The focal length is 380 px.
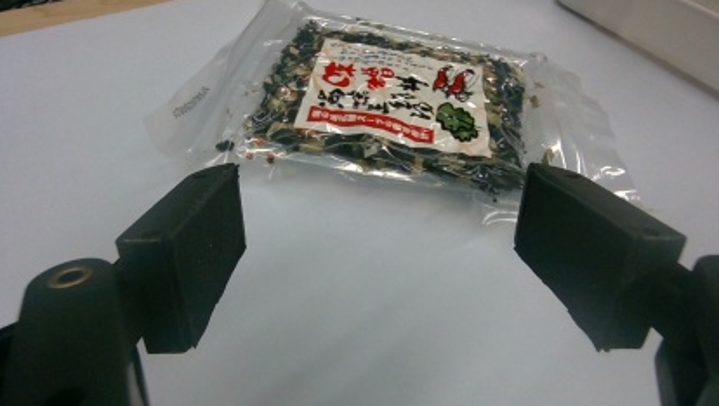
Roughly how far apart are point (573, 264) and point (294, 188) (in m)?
0.160

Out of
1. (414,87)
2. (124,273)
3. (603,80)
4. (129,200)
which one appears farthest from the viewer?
(603,80)

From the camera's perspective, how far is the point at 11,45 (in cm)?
26.3

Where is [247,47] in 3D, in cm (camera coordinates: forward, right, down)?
(26.8, -8.0, -11.1)

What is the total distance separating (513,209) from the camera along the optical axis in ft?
0.682

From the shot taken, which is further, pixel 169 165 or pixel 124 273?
pixel 169 165

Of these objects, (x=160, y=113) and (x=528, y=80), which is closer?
(x=160, y=113)

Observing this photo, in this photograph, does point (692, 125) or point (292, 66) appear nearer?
point (292, 66)

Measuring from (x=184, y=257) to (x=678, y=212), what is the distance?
29.0 cm

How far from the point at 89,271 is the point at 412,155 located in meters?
0.174

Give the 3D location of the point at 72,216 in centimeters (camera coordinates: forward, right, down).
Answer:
(19.2, -14.8, 0.7)

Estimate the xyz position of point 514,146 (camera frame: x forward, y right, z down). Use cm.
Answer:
(23.7, 9.8, -3.6)

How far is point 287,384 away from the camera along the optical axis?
157 mm

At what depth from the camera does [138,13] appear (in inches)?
11.97

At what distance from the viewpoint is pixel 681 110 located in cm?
30.7

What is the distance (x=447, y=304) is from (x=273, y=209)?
4.10 inches

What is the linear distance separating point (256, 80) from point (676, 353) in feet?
0.806

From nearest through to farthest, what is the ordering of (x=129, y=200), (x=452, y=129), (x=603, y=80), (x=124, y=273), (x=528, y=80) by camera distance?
1. (x=124, y=273)
2. (x=129, y=200)
3. (x=452, y=129)
4. (x=528, y=80)
5. (x=603, y=80)

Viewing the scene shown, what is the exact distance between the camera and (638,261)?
7.0 centimetres

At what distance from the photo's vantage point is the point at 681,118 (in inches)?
11.78

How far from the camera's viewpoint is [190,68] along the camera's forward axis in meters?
0.270

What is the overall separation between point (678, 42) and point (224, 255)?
1.346ft

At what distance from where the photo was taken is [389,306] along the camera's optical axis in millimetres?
182
